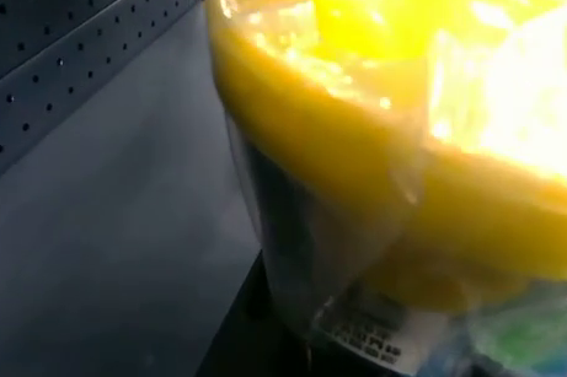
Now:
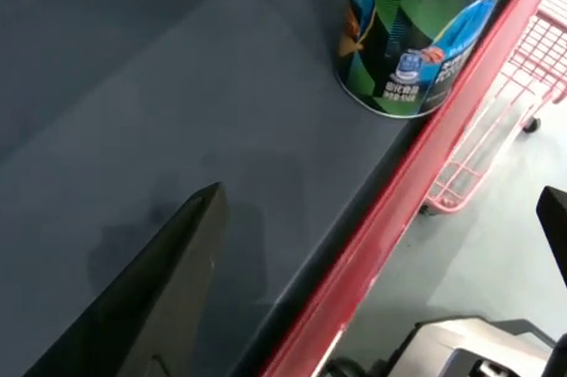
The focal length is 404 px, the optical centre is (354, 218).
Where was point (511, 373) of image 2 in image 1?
out of view
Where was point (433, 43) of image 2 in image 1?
out of view
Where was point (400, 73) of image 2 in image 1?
out of view
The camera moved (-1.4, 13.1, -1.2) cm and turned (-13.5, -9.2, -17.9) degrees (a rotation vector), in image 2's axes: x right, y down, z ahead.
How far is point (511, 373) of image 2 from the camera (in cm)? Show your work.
Match in image 1: out of view, so can't triangulate
Depth ≈ 93.3 cm
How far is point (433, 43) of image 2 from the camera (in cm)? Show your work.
Match in image 1: out of view, so can't triangulate
Depth ≈ 17.1 cm
